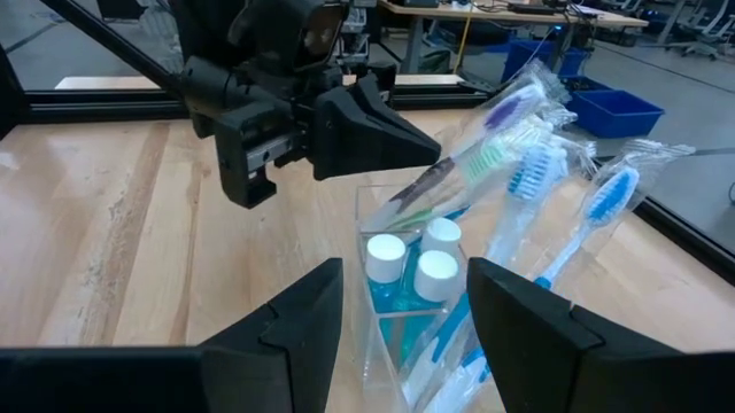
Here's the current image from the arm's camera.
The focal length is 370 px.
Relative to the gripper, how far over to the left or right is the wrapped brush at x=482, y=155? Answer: right 4.5 centimetres
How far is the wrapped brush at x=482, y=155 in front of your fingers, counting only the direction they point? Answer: ~8.4 centimetres
